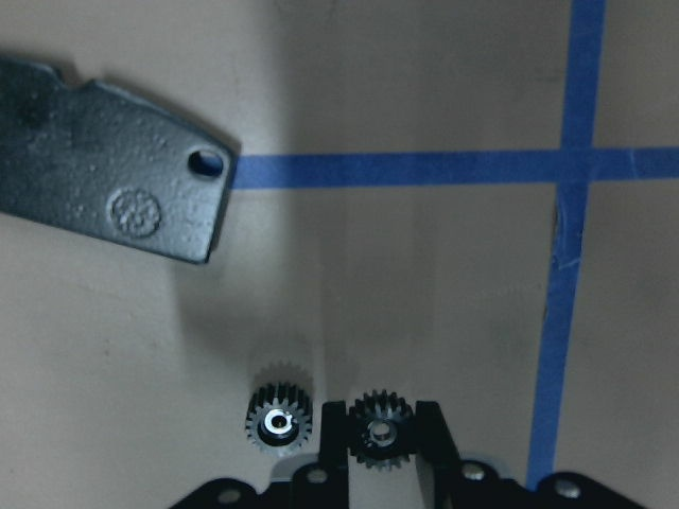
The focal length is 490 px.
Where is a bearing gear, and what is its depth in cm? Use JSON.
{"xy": [279, 410], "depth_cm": 15.9}
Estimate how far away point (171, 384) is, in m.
0.159
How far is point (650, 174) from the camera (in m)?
0.152
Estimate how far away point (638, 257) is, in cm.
16.0
